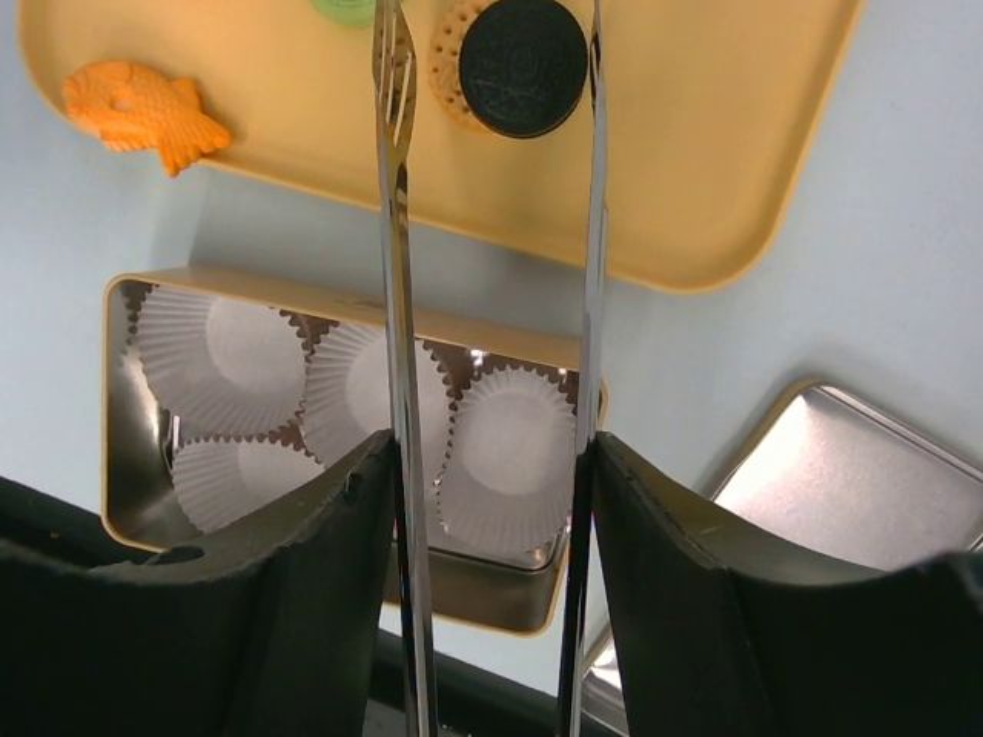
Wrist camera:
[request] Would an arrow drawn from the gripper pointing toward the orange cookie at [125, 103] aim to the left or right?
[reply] left
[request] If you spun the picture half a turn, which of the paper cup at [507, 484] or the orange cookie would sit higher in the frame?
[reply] the paper cup
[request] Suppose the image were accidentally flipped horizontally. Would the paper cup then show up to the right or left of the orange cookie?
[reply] left
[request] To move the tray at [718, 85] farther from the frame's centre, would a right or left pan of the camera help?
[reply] left
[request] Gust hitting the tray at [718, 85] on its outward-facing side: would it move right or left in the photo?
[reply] left
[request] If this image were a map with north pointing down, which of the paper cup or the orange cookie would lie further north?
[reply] the paper cup
